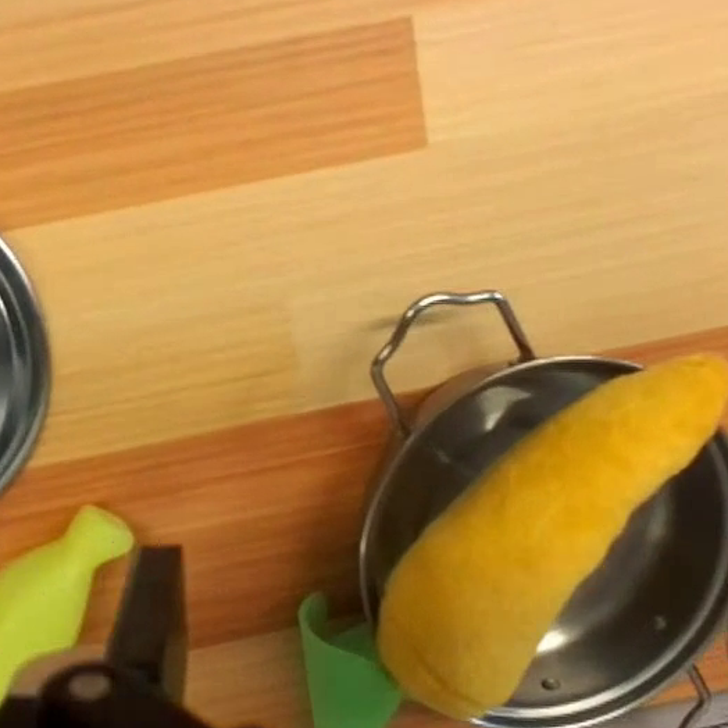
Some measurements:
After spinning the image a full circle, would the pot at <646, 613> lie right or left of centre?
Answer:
Right.
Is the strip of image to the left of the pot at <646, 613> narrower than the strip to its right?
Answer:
No.
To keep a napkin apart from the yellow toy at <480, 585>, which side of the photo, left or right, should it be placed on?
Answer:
Left.
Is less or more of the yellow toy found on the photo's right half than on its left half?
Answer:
More.
